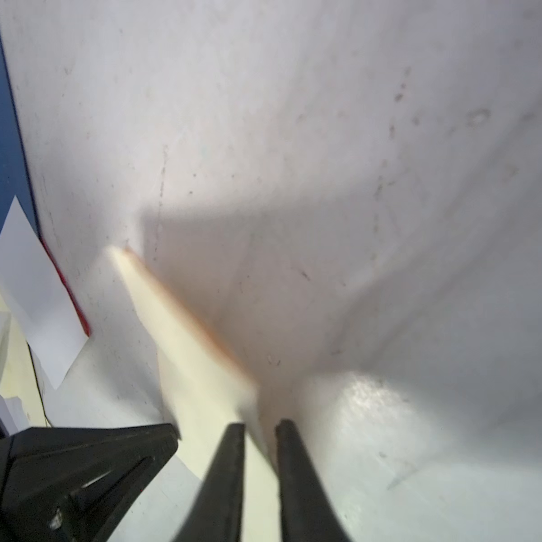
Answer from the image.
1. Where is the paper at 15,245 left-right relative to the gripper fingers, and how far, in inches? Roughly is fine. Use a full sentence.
The lateral shift required before the jaws line up with the paper at 15,245 is 9in left.
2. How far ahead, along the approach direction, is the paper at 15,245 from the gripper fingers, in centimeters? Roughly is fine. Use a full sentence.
For the fingertips to be even with the paper at 15,245, the arm must advance 18cm.
